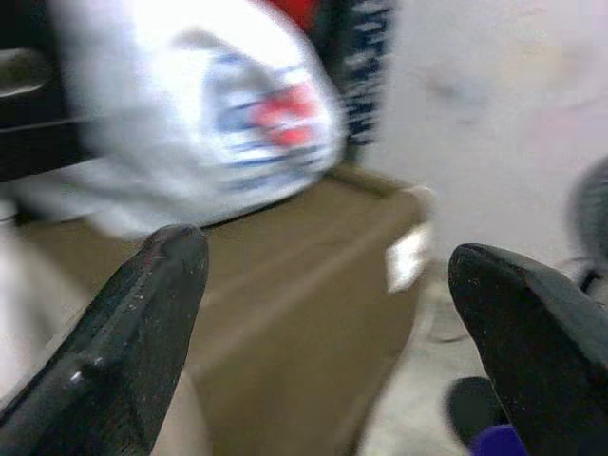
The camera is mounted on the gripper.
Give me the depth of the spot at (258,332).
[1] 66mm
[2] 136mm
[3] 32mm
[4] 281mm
4

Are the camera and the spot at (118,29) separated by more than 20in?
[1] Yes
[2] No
2

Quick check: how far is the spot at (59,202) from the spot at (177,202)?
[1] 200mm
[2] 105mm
2

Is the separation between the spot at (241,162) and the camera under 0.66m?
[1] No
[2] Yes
2

